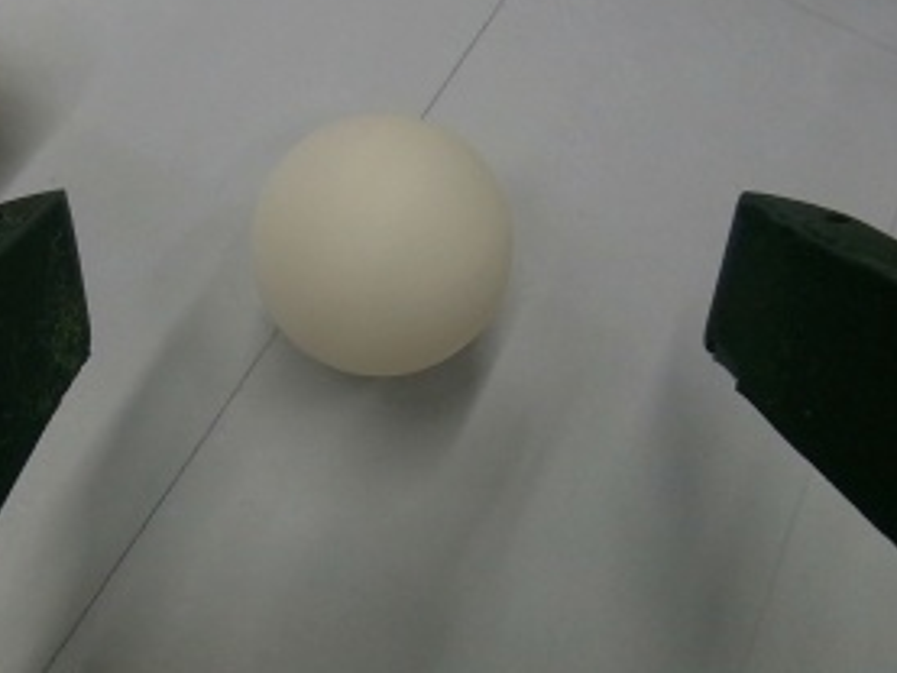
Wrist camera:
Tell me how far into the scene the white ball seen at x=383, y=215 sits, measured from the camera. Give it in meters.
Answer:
roughly 0.09 m
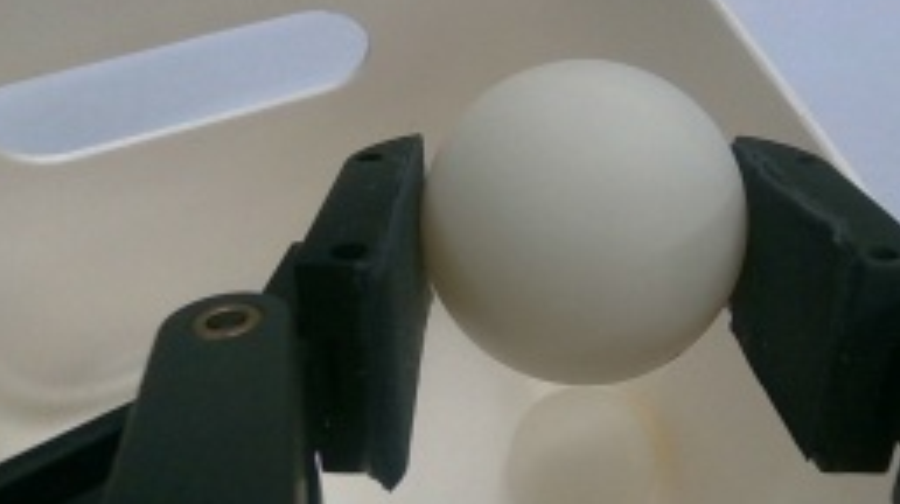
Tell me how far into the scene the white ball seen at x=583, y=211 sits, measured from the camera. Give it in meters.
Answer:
roughly 0.10 m
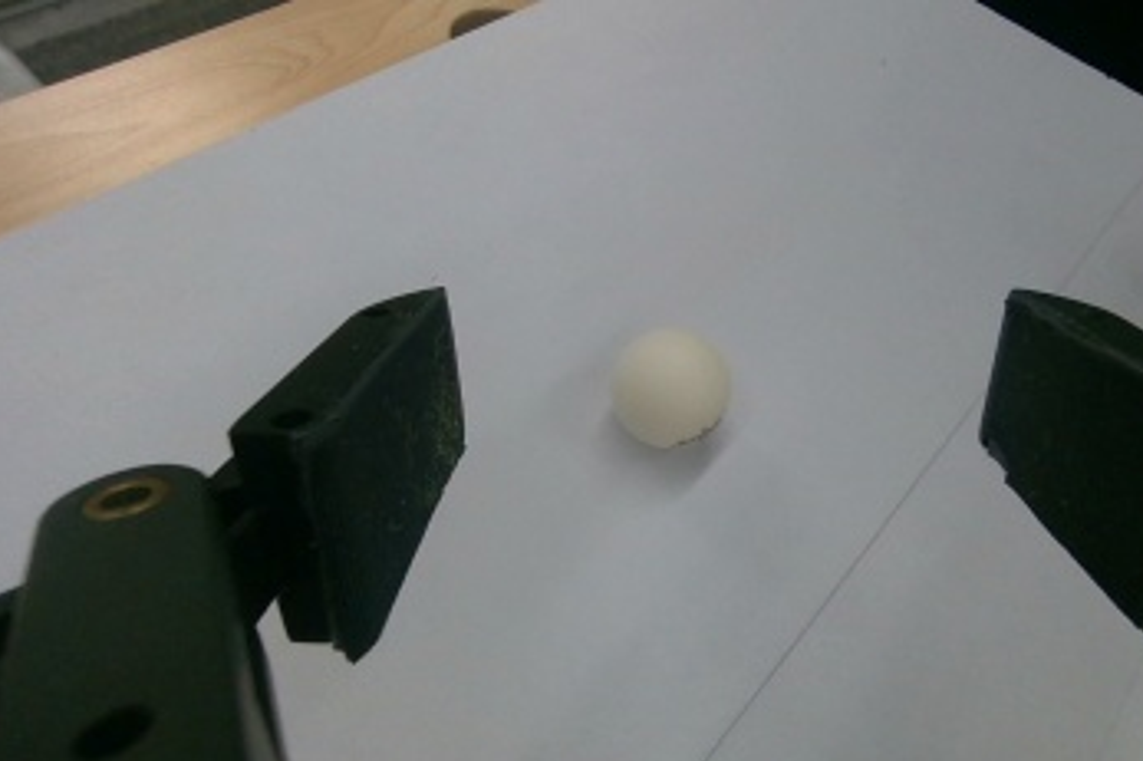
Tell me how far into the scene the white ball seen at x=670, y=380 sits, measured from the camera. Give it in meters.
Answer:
roughly 0.23 m
